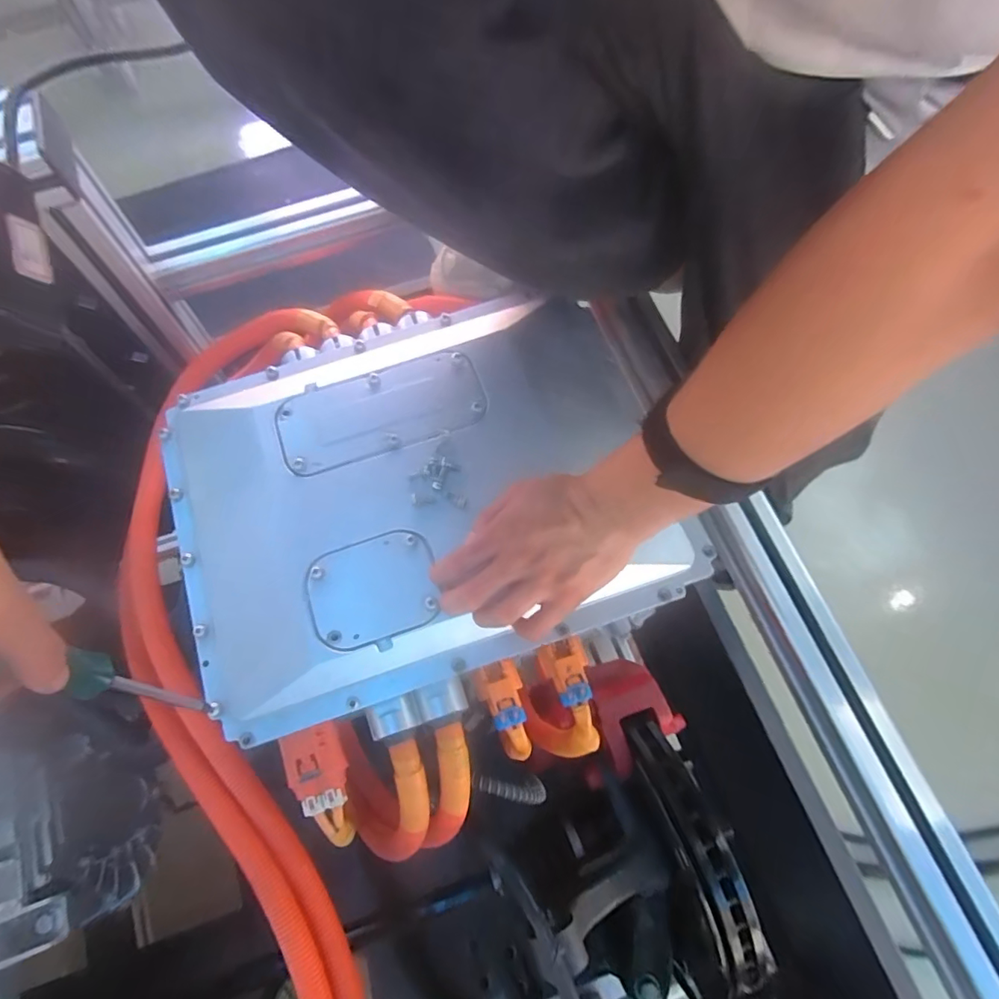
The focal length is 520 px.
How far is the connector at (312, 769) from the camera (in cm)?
38.4
